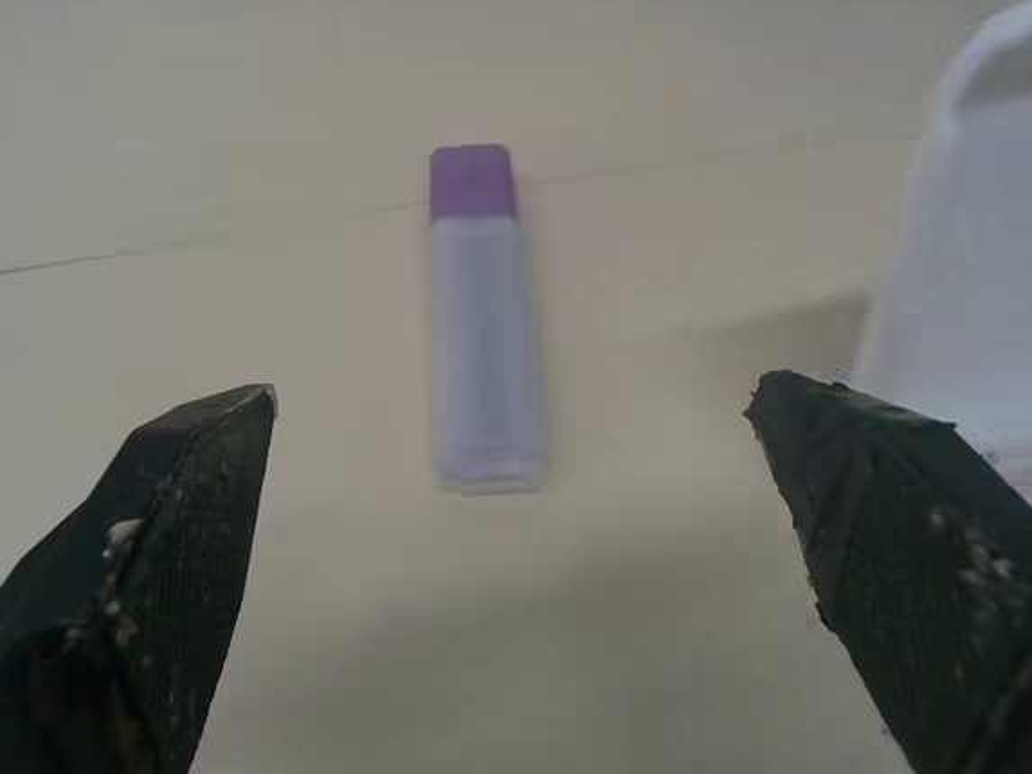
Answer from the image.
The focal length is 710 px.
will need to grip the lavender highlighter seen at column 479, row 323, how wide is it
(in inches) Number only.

1.1

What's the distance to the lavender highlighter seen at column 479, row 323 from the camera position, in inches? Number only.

7.6

